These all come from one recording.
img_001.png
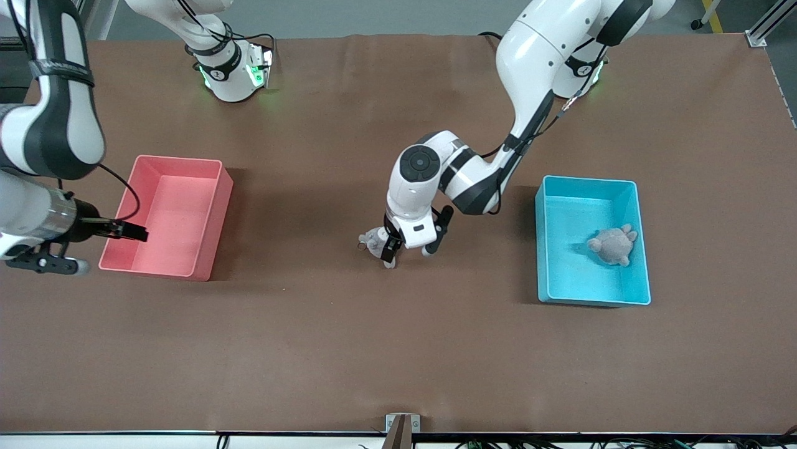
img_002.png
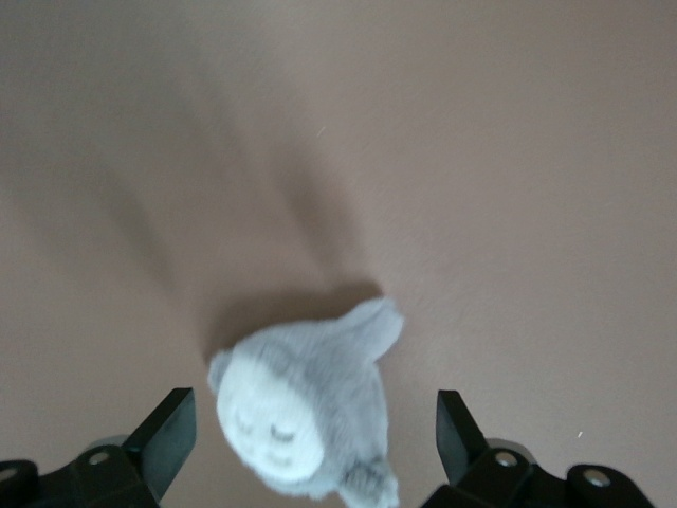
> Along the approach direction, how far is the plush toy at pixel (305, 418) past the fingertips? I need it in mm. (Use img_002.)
~14 millimeters
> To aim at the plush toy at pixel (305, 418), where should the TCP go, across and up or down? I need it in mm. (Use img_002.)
6 millimeters left, 9 millimeters down
